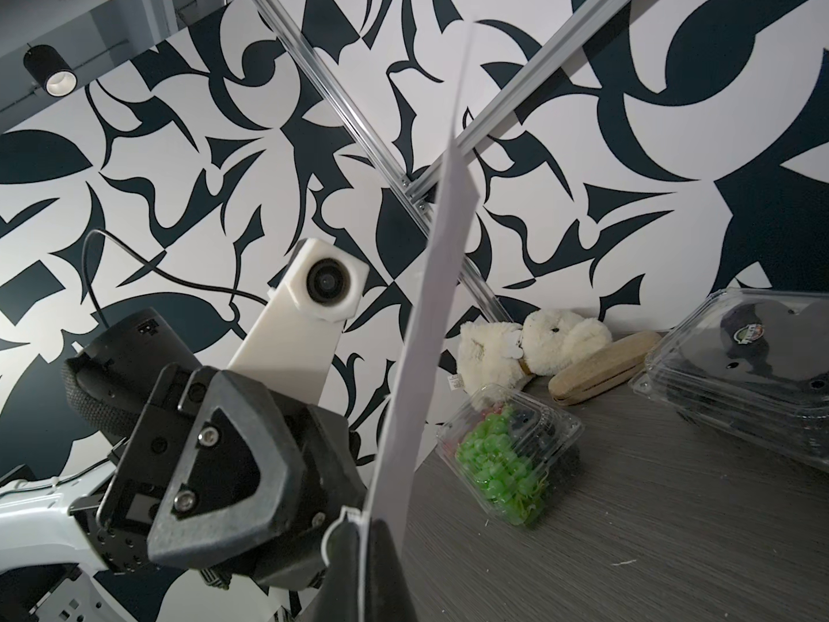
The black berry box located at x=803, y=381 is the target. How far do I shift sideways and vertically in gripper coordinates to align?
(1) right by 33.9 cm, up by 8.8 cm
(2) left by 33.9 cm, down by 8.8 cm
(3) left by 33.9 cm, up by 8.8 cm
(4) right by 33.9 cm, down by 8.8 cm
4
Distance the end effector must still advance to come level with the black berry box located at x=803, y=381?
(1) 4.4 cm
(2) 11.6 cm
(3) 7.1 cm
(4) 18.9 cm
4
